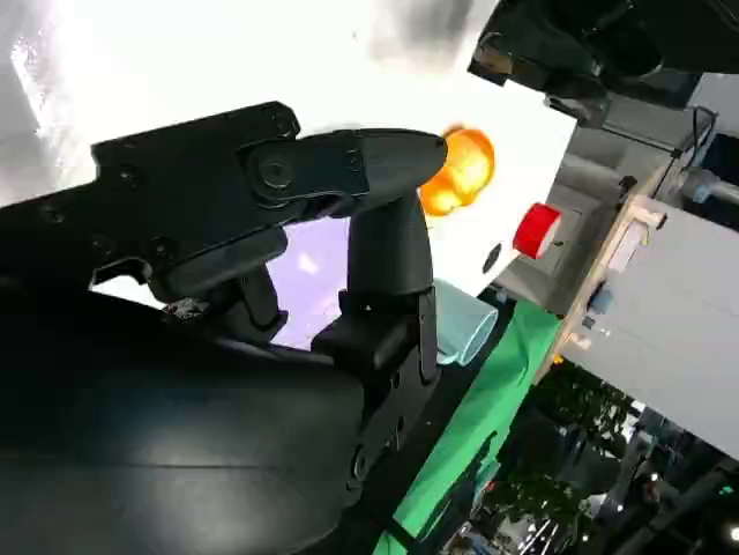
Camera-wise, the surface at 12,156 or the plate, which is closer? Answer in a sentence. Of the surface at 12,156 and the plate, the camera is closer to the surface at 12,156.
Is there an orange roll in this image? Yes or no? yes
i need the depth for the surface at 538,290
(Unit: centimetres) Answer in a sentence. The distance between the lens and the surface at 538,290 is 234.9cm.
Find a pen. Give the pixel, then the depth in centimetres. I can't answer that: there isn't a pen in the photo.
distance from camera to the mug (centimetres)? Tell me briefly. The camera sees the mug at a depth of 49.6cm.
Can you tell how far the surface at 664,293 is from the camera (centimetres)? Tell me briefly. The surface at 664,293 is at a depth of 222.1cm.
